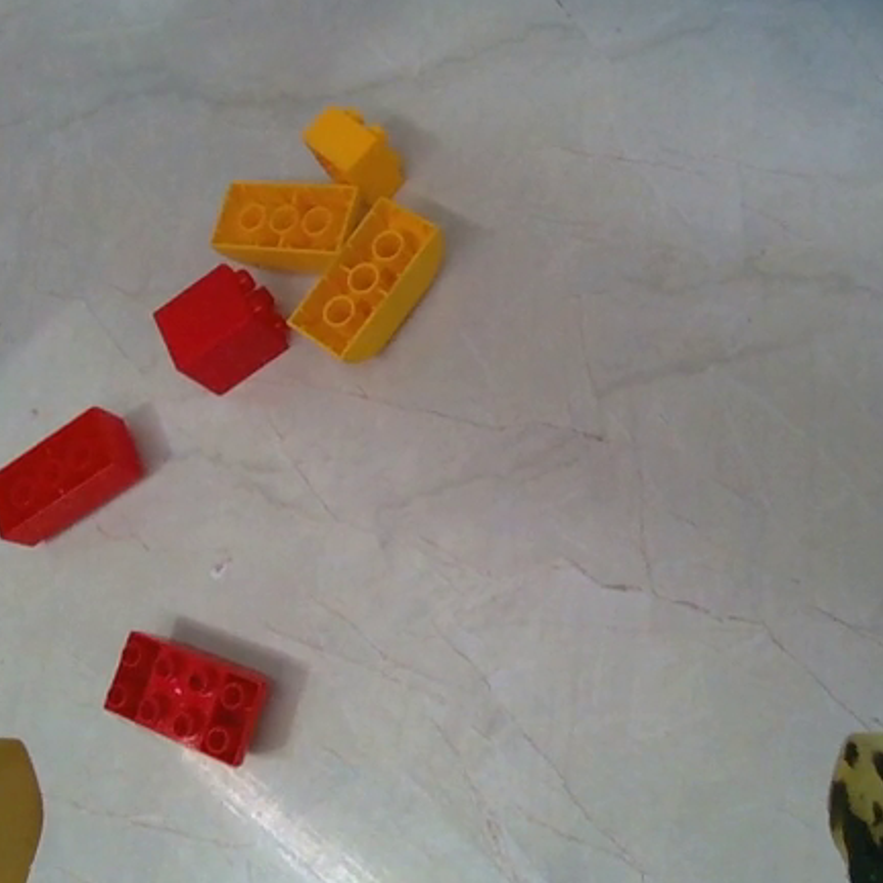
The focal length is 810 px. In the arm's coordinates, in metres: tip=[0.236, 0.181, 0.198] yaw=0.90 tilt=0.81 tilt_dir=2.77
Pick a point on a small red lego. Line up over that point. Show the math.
Small red lego: at (221, 330)
Where the gripper would land: (598, 749)
Offset right in the image: about -0.133 m
Offset up in the image: about 0.158 m
Image right, in the arm's axes = (cos(yaw), sin(yaw)) = (cos(0.90), sin(0.90)) = (0.622, 0.783)
Image up, in the arm's axes = (-sin(yaw), cos(yaw)) = (-0.783, 0.622)
Move = offset right * image right + offset up * image up = -0.133 * (0.622, 0.783) + 0.158 * (-0.783, 0.622) = (-0.206, -0.006) m
New position = tip + move = (0.236, 0.181) + (-0.206, -0.006) = (0.030, 0.175) m
Length of the move = sqrt((-0.206)^2 + (-0.006)^2) = 0.206 m
Lined up to begin with (within 0.02 m)? 0.206 >= 0.02, so no
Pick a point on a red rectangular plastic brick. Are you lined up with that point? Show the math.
Red rectangular plastic brick: at (64, 479)
Where the gripper would land: (598, 749)
Offset right in the image: about -0.212 m
Offset up in the image: about 0.108 m
Image right, in the arm's axes = (cos(yaw), sin(yaw)) = (cos(0.90), sin(0.90)) = (0.622, 0.783)
Image up, in the arm's axes = (-sin(yaw), cos(yaw)) = (-0.783, 0.622)
Move = offset right * image right + offset up * image up = -0.212 * (0.622, 0.783) + 0.108 * (-0.783, 0.622) = (-0.216, -0.099) m
New position = tip + move = (0.236, 0.181) + (-0.216, -0.099) = (0.020, 0.082) m
Length of the move = sqrt((-0.216)^2 + (-0.099)^2) = 0.238 m
Lined up (within 0.02 m)? 0.238 >= 0.02, so no
